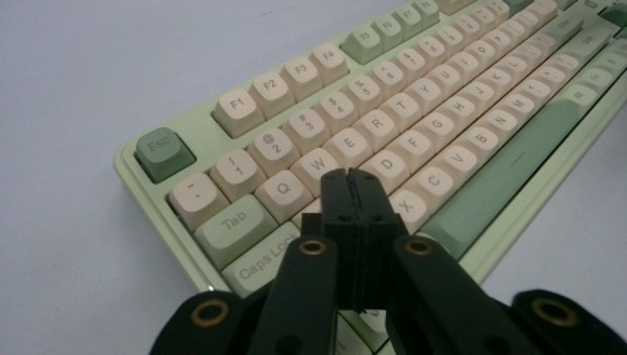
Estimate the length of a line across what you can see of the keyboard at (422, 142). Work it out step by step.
True size ≈ 24.5 cm
Opposite edges: (114, 162), (601, 131)
Size in pixels = √((601 - 114)² + (162 - 131)²) = 488 px
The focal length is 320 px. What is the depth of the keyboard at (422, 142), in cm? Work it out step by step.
Distance from the camera = focal length × true size / size in pixels = 320 × 24.5 / 488 = 16.1 cm
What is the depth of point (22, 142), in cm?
17.6
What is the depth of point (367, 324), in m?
0.10
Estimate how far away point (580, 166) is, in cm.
18.4
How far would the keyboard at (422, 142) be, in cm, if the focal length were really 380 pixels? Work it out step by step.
Distance from the camera = focal length × true size / size in pixels = 380 × 24.5 / 488 = 19.1 cm
